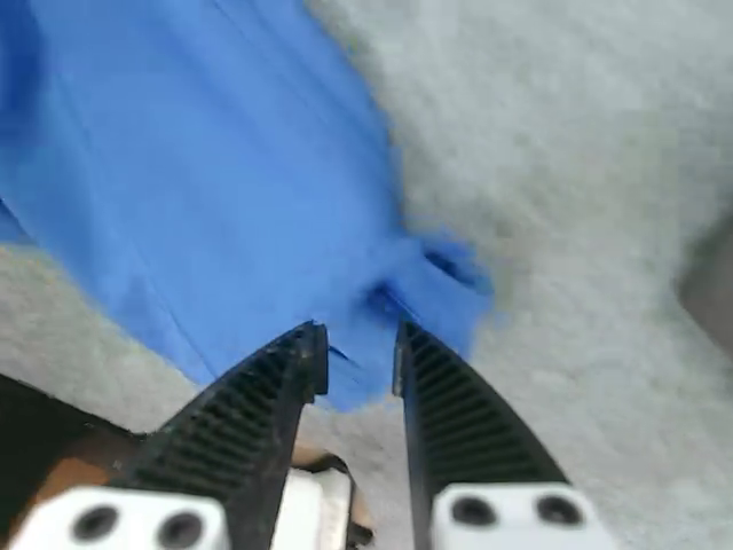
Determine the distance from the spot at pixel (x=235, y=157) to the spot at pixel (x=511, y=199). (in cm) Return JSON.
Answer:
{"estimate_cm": 9.1}
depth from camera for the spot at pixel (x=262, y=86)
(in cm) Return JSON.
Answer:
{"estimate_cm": 15.3}
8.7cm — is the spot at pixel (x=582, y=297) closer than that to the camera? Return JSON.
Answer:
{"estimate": false}
